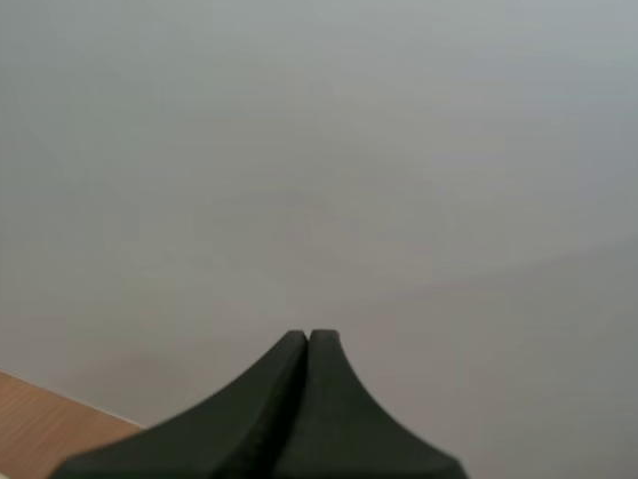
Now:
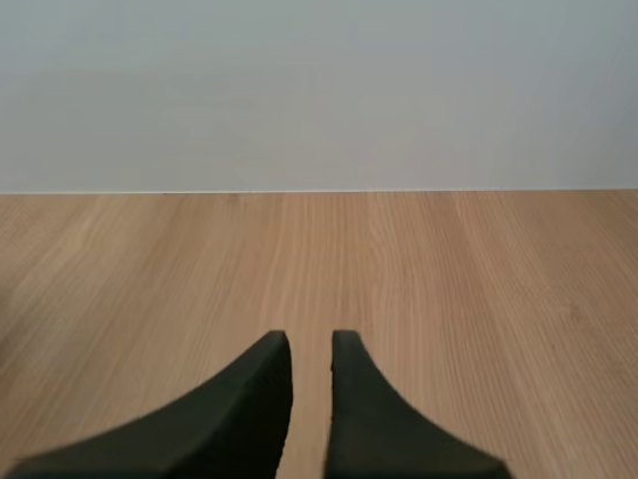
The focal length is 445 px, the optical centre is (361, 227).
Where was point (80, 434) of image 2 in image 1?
out of view
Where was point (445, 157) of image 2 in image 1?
out of view
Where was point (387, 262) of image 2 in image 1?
out of view
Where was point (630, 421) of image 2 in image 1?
out of view
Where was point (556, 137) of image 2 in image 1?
out of view
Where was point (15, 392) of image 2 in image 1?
out of view
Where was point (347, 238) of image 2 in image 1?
out of view
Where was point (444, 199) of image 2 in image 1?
out of view
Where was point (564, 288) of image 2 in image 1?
out of view
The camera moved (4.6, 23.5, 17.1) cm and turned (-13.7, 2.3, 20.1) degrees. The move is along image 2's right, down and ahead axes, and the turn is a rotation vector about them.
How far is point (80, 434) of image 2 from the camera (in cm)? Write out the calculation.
In image 1: out of view, so can't triangulate
Depth ~ 23.8 cm
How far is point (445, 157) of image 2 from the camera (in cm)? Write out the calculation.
In image 1: out of view, so can't triangulate
Depth ~ 42.2 cm
